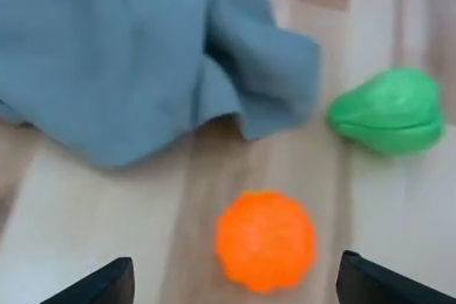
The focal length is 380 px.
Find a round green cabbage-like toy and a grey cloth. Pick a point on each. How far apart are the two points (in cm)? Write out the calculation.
Round green cabbage-like toy: at (388, 114), depth ≈ 20.5 cm
Grey cloth: at (107, 66), depth ≈ 19.8 cm
Difference across the image ≈ 15.2 cm
Depth difference = 20.5 - 19.8 = 0.7 cm
Distance = √(difference across the image² + depth difference²) = √(15.2² + 0.7²) = 15.2 cm
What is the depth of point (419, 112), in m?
0.201
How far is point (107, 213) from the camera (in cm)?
20.8
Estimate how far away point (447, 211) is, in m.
0.231
